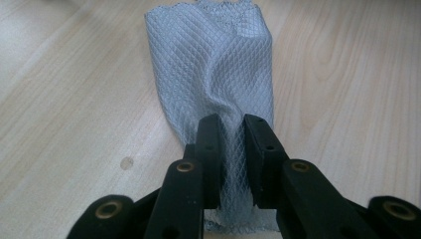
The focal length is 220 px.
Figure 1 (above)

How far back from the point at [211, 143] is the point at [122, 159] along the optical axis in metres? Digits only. 0.033
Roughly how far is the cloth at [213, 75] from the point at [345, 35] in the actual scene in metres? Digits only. 0.125
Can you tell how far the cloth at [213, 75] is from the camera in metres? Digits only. 0.091
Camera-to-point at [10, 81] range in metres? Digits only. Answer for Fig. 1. 0.116
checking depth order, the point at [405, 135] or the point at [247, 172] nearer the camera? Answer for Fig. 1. point at [247, 172]
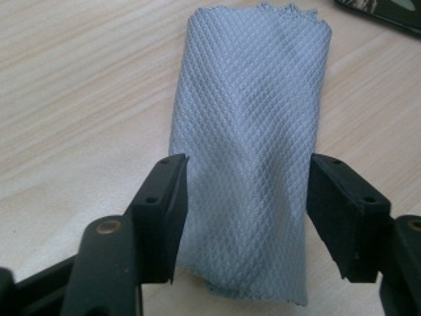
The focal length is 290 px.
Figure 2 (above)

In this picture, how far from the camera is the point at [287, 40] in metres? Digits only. 0.139
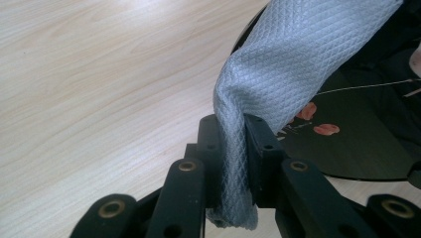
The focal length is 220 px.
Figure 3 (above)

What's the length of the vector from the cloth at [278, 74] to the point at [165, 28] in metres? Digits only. 0.231
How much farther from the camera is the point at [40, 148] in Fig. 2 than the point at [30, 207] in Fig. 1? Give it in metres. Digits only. 0.039
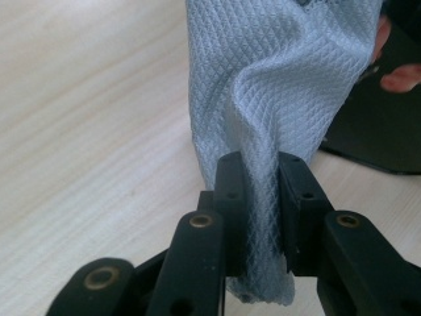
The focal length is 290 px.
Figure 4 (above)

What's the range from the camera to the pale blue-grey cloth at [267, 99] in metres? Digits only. 0.096
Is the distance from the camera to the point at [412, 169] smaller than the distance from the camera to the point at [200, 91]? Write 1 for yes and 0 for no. 0
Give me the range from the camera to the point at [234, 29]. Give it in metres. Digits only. 0.096
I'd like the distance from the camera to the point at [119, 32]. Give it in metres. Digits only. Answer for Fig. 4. 0.213
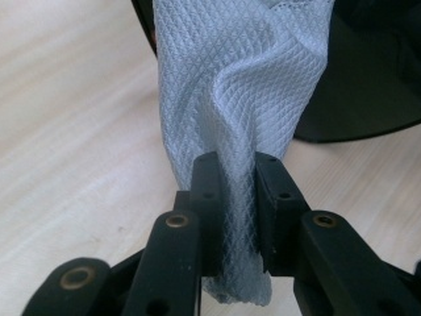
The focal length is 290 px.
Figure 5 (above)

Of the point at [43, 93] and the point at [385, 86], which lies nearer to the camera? point at [385, 86]
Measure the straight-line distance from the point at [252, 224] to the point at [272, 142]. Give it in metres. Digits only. 0.033
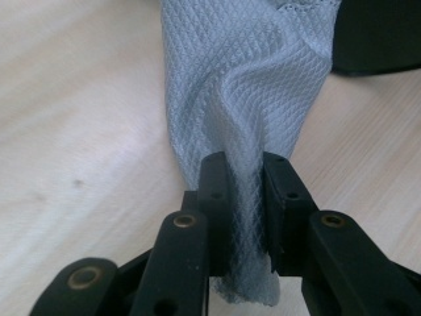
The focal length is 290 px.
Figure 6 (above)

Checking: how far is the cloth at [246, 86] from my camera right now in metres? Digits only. 0.096
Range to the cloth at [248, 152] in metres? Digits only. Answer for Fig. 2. 0.116
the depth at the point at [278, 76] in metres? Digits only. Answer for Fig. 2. 0.132
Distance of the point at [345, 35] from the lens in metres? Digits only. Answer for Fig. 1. 0.157
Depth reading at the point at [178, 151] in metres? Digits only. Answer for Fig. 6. 0.116
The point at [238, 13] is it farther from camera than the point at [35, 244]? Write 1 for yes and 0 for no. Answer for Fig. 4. 0
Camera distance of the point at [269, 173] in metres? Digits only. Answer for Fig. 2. 0.115
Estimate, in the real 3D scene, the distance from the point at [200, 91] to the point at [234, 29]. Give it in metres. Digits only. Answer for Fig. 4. 0.025
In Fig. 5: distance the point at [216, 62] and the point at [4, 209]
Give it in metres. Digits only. 0.159
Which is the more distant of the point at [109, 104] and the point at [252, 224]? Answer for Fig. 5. point at [109, 104]
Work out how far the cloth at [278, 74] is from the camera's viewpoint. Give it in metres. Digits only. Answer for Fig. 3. 0.101
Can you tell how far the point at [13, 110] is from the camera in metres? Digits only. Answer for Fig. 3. 0.230
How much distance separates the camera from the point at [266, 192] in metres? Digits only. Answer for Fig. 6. 0.090
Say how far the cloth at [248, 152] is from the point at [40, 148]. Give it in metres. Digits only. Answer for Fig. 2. 0.098
